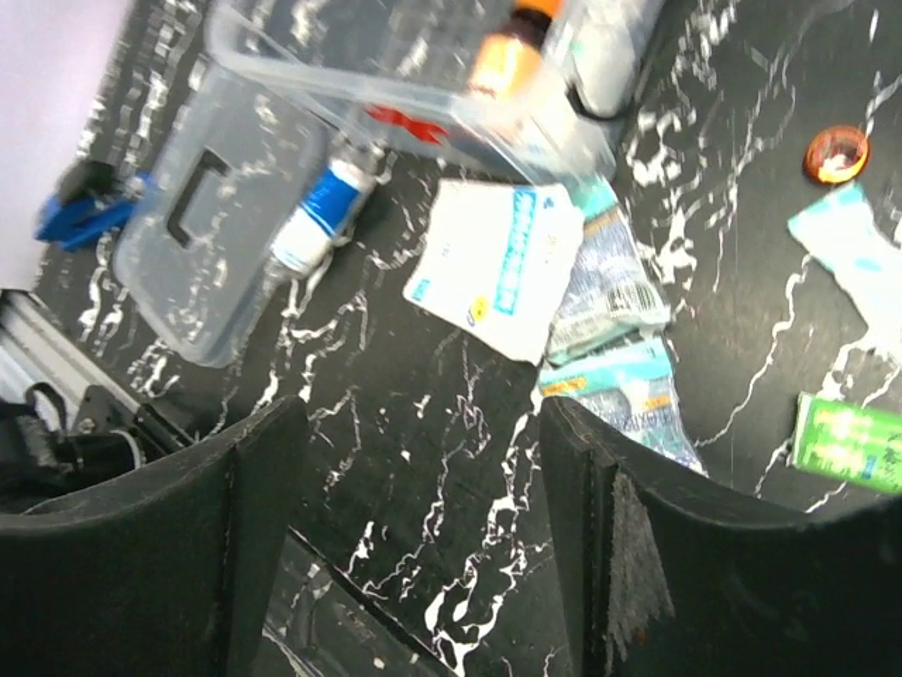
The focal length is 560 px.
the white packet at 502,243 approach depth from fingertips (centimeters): 16.4
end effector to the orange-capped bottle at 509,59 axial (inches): 9.2
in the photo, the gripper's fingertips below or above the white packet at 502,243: below
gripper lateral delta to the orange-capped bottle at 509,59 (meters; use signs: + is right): +0.044
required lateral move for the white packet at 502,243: right
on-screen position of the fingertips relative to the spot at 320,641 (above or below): above
